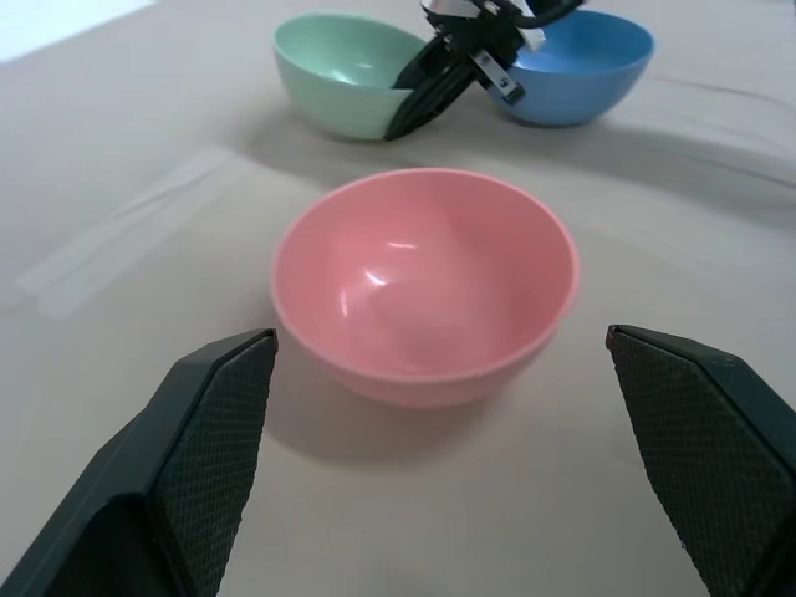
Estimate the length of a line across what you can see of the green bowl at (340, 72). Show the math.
Actual size ~ 9.5 cm
Opposite edges: (276, 54), (410, 93)
Size in pixels = sqrt((410 - 276)**2 + (93 - 54)**2) = 140 px
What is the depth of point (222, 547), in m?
0.071
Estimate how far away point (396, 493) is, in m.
0.194
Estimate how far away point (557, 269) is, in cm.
21.7
